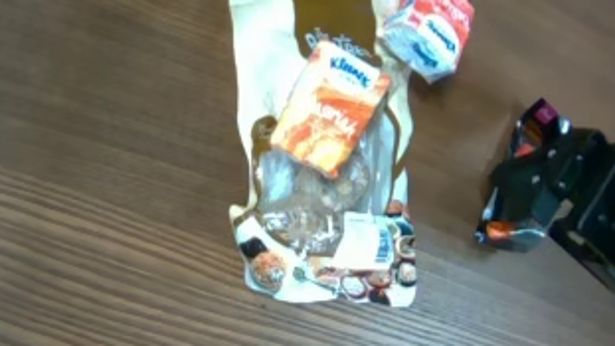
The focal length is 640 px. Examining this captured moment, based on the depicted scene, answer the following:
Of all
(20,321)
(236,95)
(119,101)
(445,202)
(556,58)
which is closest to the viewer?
(20,321)

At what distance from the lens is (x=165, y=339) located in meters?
0.411

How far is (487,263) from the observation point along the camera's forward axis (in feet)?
1.744

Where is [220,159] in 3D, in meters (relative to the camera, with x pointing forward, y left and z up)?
(0.434, 0.060, 0.009)

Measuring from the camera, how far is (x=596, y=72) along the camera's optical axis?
1.940ft

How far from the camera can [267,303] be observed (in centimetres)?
44.5

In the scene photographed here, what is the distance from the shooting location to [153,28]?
0.418 metres

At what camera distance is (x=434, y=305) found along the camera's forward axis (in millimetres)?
507

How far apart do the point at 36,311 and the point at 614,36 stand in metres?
0.529

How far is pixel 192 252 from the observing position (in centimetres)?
42.3

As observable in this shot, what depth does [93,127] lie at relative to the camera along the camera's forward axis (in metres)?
0.398

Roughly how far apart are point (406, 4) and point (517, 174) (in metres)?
0.144

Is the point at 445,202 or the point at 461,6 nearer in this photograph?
the point at 461,6

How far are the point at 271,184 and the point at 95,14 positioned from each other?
0.517ft

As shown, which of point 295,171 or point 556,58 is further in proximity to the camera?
point 556,58

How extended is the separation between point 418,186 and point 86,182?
0.819 ft

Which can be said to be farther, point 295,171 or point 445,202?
point 445,202

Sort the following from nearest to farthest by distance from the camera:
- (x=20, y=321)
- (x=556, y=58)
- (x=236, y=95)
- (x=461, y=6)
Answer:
(x=20, y=321)
(x=236, y=95)
(x=461, y=6)
(x=556, y=58)

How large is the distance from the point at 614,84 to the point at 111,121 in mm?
439

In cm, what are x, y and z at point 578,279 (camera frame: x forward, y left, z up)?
(57.4, -22.9, -9.2)

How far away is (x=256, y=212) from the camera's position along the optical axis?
1.404 ft

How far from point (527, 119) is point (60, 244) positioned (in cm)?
36.0

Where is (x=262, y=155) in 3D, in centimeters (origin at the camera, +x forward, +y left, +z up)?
(43.1, 3.2, 1.2)
